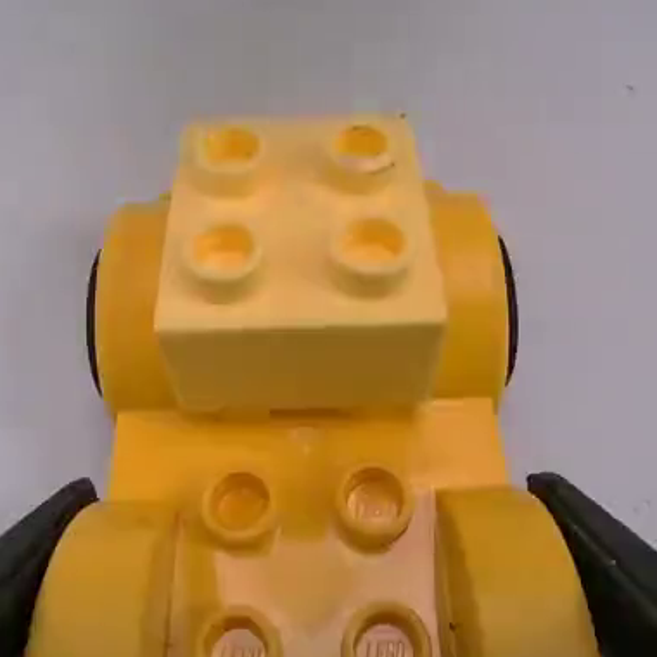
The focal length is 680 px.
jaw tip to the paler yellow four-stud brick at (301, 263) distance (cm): 4
